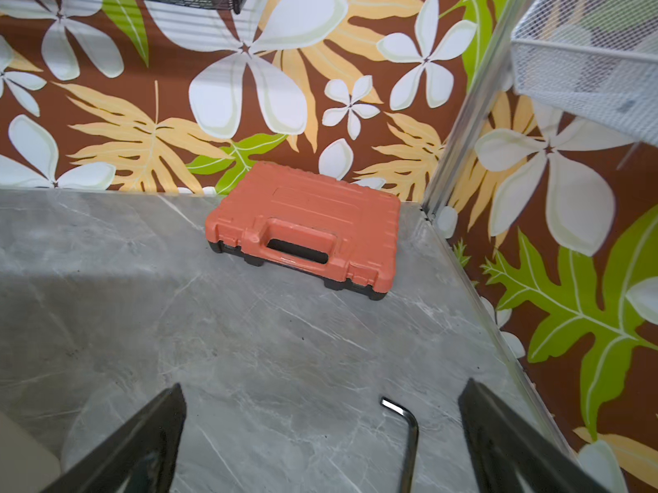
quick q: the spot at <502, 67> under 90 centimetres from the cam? Yep
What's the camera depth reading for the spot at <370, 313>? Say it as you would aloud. Thirty-eight centimetres
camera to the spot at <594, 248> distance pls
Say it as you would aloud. Thirty-two centimetres
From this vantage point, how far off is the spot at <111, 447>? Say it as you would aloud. Seven centimetres
